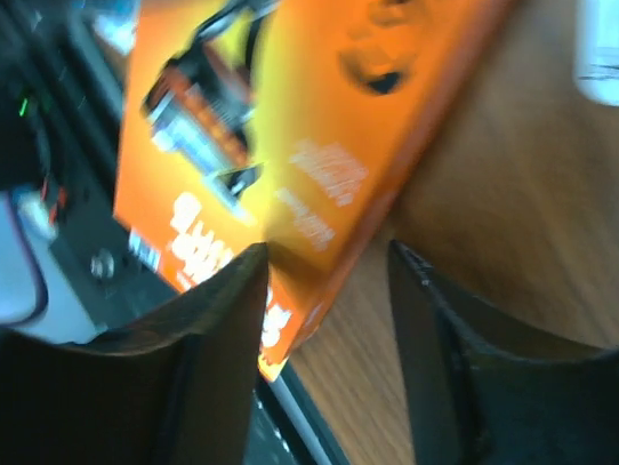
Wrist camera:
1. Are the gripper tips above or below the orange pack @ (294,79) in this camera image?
Below
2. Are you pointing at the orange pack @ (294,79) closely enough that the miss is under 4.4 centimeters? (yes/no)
No
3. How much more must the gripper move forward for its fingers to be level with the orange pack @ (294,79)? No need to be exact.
2 centimeters
